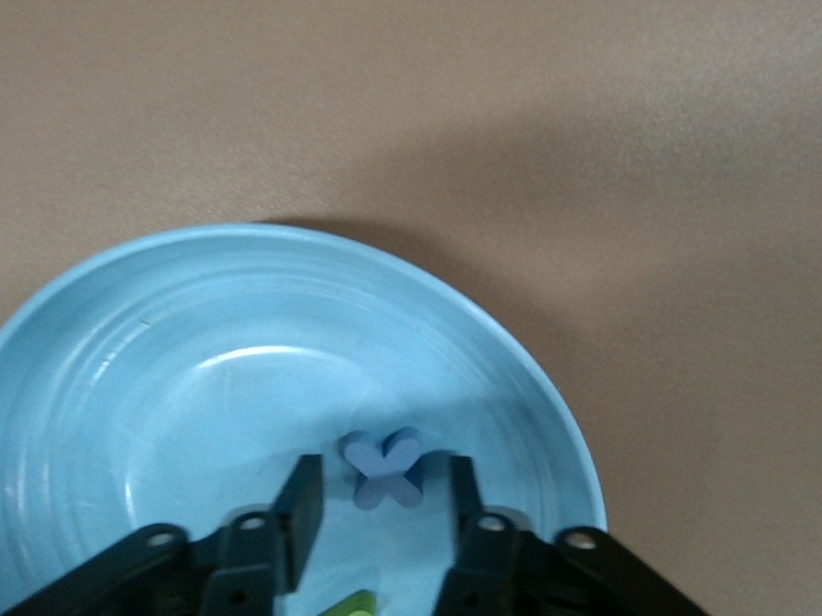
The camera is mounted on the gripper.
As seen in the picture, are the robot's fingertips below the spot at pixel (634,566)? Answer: No.
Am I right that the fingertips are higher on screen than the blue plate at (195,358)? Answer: No.
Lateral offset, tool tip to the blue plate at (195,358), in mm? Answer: 60 millimeters to the left.
